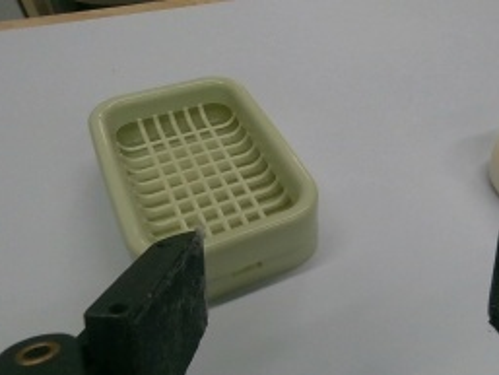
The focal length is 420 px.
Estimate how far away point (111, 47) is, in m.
0.325
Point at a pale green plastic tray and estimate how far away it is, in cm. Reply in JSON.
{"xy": [202, 170], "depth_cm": 21.4}
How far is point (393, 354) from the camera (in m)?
0.171
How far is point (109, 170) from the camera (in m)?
0.189
